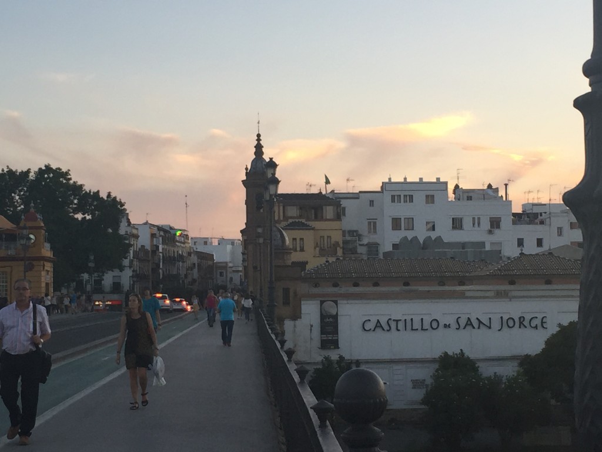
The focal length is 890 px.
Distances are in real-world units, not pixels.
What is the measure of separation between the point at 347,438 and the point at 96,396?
33.2ft

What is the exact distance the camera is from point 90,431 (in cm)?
1020

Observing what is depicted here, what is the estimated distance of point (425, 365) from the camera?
63719 mm

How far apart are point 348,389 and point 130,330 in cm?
858

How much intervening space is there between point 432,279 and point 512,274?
607 centimetres

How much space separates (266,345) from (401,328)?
158 feet

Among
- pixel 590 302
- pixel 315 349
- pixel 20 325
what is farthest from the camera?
pixel 315 349

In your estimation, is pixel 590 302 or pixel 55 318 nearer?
pixel 590 302

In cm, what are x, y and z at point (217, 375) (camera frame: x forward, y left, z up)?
(1700, 160, -284)

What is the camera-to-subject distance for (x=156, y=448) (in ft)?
29.9

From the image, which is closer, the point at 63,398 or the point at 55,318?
the point at 63,398

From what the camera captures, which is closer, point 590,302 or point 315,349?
point 590,302

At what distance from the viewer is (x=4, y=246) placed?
69625mm

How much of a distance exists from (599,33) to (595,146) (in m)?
0.56

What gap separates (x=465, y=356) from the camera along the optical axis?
6241 cm

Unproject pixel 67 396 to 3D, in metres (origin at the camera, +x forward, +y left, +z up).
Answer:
(13.88, 3.63, -2.65)

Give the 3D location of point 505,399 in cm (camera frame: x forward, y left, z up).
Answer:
(5178, -1188, -1010)

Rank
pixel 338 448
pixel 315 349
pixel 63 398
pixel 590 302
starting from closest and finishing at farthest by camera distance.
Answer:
pixel 590 302 < pixel 338 448 < pixel 63 398 < pixel 315 349

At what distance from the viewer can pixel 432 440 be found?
5322cm

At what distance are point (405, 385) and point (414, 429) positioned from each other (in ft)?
13.0

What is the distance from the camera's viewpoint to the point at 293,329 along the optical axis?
63.7 meters

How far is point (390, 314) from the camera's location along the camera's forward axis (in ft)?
218

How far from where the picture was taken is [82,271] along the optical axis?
79.0 m
